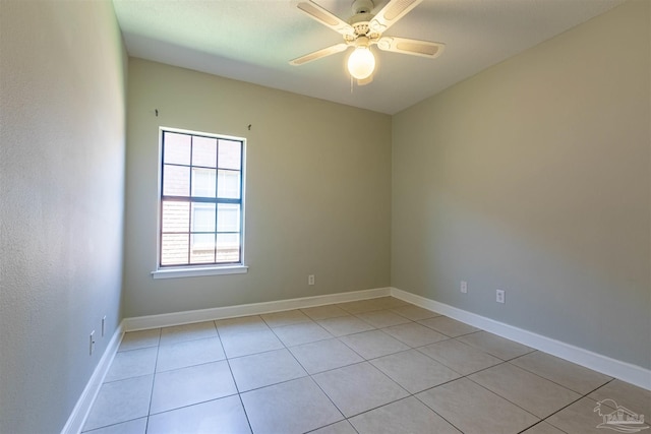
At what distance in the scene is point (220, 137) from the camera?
3160 mm

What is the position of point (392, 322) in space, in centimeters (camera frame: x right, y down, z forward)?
(72, 114, 304)

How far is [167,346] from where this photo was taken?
2.42 metres

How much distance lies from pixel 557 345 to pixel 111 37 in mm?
4191

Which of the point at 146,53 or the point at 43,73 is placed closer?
the point at 43,73

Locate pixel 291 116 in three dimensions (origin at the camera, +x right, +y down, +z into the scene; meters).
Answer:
(-0.42, -1.23, 3.45)

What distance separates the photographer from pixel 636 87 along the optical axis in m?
1.95

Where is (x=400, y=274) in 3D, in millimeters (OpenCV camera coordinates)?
(1047, 812, 3963)

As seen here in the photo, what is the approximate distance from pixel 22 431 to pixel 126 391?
3.09 ft

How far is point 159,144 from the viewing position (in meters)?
2.84

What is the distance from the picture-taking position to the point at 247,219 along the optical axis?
322 cm

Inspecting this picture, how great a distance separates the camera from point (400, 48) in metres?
2.01

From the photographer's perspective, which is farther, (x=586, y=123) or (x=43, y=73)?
(x=586, y=123)

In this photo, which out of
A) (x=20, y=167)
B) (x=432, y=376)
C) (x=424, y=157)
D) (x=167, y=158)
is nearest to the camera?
(x=20, y=167)

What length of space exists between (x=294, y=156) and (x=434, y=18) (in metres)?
1.94

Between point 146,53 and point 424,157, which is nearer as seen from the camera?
point 146,53

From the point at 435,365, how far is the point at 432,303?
1.37 meters

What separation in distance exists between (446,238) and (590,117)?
166 centimetres

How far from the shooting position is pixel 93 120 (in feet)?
5.49

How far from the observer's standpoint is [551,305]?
238 cm

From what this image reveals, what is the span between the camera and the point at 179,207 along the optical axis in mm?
3018

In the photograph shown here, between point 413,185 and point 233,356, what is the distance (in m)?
2.88

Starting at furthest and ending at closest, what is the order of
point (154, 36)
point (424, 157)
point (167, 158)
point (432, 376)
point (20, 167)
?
point (424, 157)
point (167, 158)
point (154, 36)
point (432, 376)
point (20, 167)
